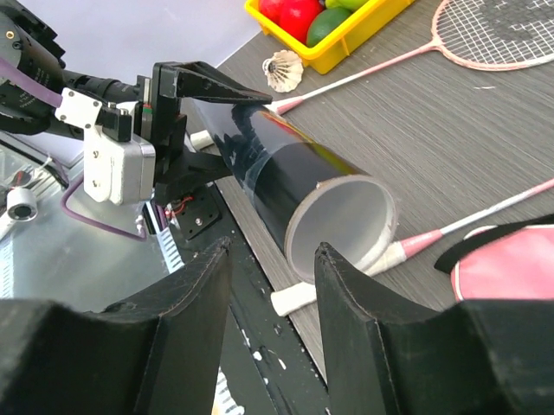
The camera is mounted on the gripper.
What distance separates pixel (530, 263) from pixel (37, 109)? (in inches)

Straight line: 17.3 inches.

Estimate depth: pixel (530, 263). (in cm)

Approximately 31.5 centimeters.

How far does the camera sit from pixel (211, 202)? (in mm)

Depth: 538 millimeters.

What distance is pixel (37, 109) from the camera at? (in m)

0.249 meters from the camera.

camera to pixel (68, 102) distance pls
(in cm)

That's 18.7 centimeters.

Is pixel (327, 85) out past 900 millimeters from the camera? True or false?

False

